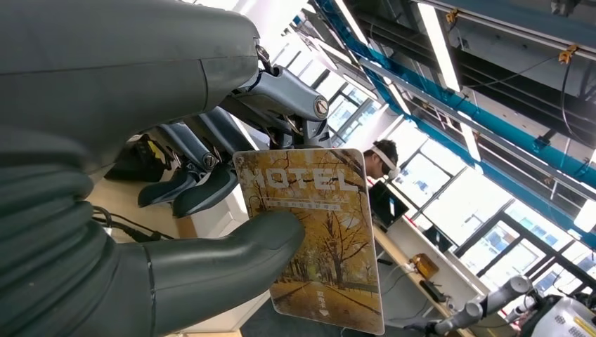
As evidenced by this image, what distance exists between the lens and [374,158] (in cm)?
188.8

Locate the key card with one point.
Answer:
[316,246]

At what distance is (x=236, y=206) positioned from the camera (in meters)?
0.392
